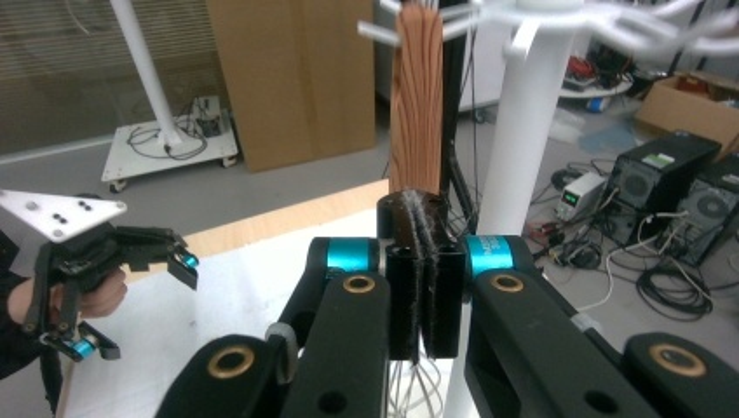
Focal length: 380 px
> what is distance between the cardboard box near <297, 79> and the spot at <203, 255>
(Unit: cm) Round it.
138 cm
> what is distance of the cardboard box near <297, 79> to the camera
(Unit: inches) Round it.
72 in
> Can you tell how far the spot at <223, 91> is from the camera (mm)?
2370 mm
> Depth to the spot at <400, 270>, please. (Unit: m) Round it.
0.08 m
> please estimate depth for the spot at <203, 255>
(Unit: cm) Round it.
65 cm
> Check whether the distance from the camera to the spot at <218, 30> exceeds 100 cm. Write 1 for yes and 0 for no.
1
